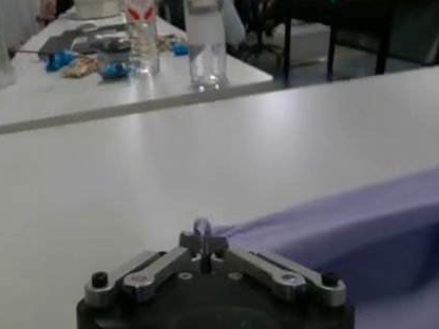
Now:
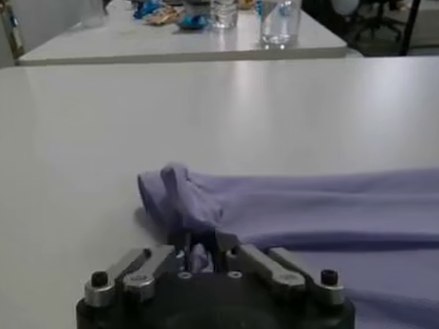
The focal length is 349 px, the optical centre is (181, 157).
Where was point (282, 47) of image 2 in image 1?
[217, 87]
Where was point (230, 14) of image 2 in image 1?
[152, 58]
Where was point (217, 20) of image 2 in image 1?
[139, 66]
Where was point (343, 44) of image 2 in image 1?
[270, 78]
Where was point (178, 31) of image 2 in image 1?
[103, 81]
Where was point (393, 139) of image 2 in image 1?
[365, 167]
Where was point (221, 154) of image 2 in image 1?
[215, 216]
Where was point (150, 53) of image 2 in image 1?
[82, 109]
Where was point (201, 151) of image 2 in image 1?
[192, 216]
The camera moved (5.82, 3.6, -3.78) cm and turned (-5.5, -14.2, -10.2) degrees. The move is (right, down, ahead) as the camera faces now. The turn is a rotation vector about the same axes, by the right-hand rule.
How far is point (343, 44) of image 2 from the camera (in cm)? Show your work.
Match in image 1: (270, 78)
Lens distortion: small
Corrected for the turn = (270, 78) rotated by (5.5, 14.2, 10.2) degrees = (392, 59)
Parallax in x = 392 − 343 = 49 px
Pixels from centre = 392 − 181 = 211 px
Depth = (focal length × move right − pixels from centre × move ahead) ÷ parallax = (349 × 5.82 − 211 × (-3.78)) ÷ 49 = (2031.18 − (-797.58)) ÷ 49 = 2828.76 ÷ 49 = 57.7 cm
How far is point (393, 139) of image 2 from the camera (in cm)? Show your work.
Match in image 1: (365, 167)
Lens distortion: small
Corrected for the turn = (365, 167) rotated by (5.5, 14.2, 10.2) degrees = (491, 179)
Parallax in x = 491 − 393 = 98 px
Pixels from centre = 491 − 181 = 310 px
Depth = (focal length × move right − pixels from centre × move ahead) ÷ parallax = (349 × 5.82 − 310 × (-3.78)) ÷ 98 = (2031.18 − (-1171.8)) ÷ 98 = 3202.98 ÷ 98 = 32.7 cm
